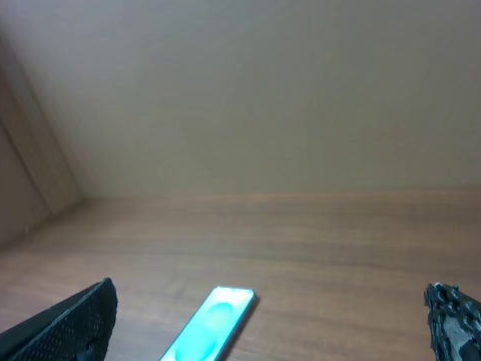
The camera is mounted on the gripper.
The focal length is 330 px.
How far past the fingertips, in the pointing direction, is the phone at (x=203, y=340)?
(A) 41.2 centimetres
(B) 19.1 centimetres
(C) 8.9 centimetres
B
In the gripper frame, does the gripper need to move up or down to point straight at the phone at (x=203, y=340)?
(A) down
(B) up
A
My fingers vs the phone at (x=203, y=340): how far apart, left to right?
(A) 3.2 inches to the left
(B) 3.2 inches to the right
A
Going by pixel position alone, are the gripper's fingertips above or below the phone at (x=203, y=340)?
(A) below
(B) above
B
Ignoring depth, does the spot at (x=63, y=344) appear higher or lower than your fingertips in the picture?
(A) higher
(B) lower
B
